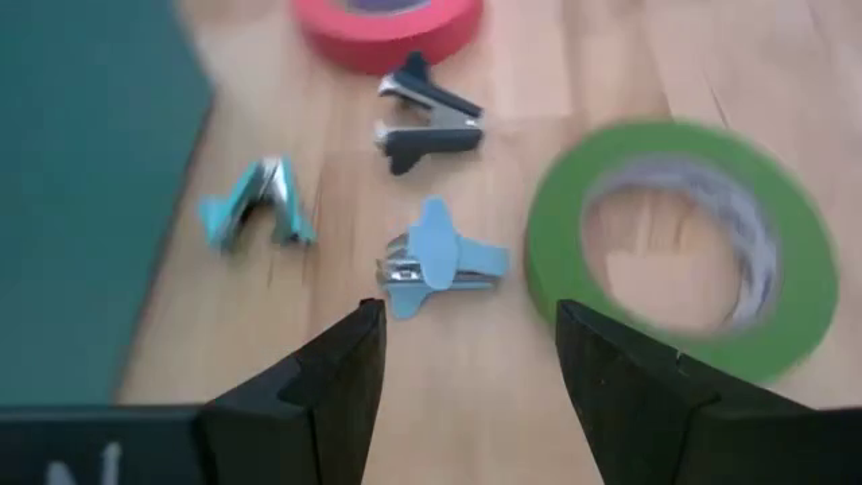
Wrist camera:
Q1. Sideways, where's the black staple remover @ [450, 135] compared to the fingertips? I need it in inches.
A1. left: 0.1

Q2. To center the gripper on the green tape roll @ [624, 150], go left or right?
A2. right

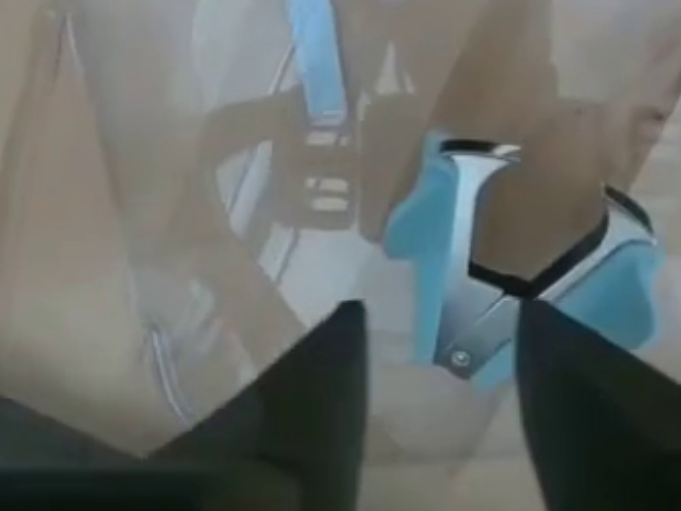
Q3. Sideways, where's the blue-handled staple remover @ [596, 283] compared to the fingertips? I need it in inches.
A3. right: 1.1

